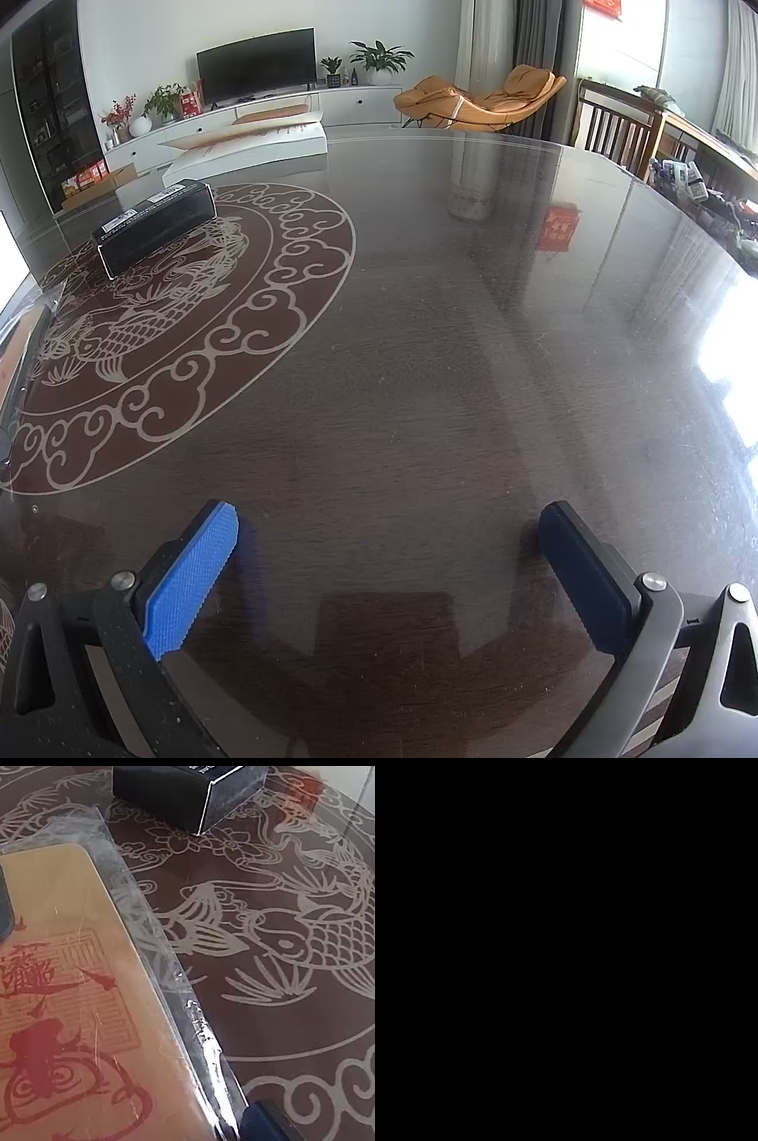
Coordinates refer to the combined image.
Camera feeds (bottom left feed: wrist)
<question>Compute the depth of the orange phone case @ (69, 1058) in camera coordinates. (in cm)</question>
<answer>approx. 10.0 cm</answer>
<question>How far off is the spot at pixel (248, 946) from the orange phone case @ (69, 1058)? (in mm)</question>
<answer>approx. 92 mm</answer>
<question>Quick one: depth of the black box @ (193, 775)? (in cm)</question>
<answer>approx. 19.3 cm</answer>
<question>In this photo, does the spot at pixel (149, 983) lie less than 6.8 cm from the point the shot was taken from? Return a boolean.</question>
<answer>false</answer>
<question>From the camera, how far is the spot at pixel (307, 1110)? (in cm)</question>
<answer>approx. 12.8 cm</answer>
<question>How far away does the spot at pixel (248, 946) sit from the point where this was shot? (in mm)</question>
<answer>approx. 168 mm</answer>
